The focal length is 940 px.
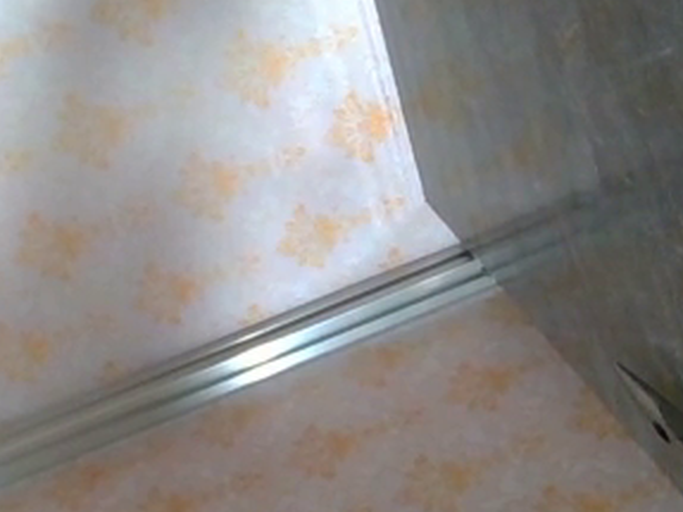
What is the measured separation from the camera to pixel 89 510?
0.68 metres

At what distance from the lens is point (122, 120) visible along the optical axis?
0.66 m

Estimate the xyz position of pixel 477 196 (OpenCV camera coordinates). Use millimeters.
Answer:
(86, -37, 607)

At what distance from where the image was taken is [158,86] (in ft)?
2.16

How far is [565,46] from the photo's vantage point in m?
0.39

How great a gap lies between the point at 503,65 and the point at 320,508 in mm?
316

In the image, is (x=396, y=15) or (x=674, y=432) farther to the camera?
(x=396, y=15)

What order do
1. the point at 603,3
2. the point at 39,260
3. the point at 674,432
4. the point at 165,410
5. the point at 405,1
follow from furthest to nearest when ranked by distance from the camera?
the point at 165,410 > the point at 39,260 > the point at 405,1 > the point at 674,432 > the point at 603,3

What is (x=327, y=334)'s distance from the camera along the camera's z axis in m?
0.75

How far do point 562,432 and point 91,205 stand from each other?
369 millimetres

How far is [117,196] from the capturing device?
26.96 inches

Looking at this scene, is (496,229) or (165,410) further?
(165,410)

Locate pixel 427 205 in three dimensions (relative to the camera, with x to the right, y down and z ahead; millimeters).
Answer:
(68, -39, 758)

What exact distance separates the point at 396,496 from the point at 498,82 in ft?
0.92

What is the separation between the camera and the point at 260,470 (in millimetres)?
667

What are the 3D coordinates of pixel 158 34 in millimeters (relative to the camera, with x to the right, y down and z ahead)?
(-125, -150, 642)

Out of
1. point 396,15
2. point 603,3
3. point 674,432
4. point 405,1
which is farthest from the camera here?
point 396,15

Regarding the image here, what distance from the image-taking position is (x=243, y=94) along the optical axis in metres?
0.68

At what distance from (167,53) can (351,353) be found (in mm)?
272

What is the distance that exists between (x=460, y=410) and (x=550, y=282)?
0.554 feet

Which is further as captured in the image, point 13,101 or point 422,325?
point 422,325

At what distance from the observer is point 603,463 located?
1.926 feet

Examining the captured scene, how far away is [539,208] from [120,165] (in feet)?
1.05
